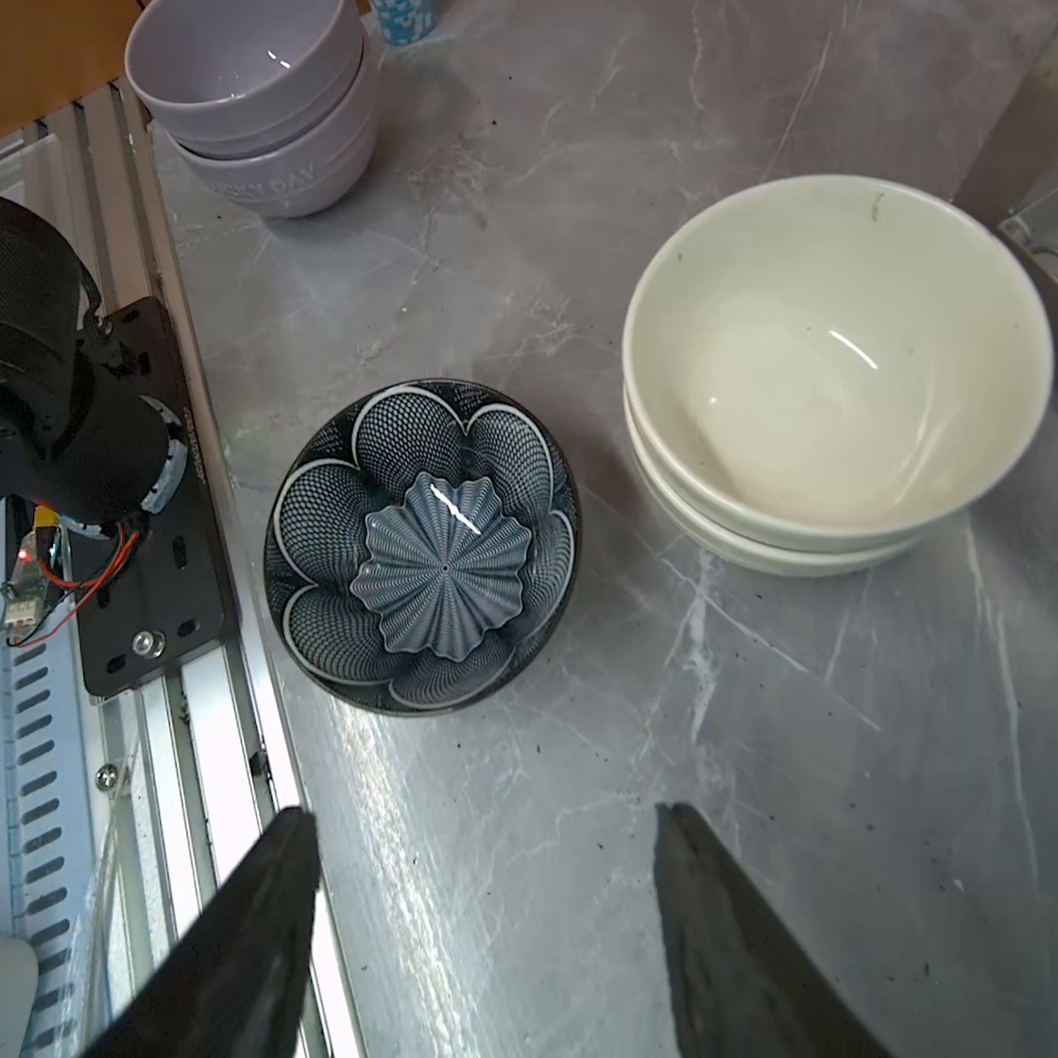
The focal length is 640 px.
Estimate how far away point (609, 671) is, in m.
0.25
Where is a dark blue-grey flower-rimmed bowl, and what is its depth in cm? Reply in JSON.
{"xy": [423, 532], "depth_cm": 26.8}
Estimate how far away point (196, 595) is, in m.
0.29
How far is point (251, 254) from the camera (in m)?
0.37
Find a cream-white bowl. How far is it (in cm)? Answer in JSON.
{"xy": [839, 332], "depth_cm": 23.5}
